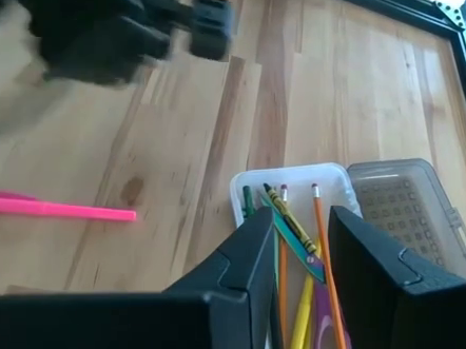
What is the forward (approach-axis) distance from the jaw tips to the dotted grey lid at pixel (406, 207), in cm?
28.1 centimetres
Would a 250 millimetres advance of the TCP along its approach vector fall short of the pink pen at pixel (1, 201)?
No
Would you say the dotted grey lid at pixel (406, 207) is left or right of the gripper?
Right
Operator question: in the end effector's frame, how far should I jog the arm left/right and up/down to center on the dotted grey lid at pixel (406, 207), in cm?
Right: 16.1 centimetres / down: 14.9 centimetres
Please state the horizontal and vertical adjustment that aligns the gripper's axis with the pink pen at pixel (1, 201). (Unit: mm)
Left: 236 millimetres / down: 78 millimetres
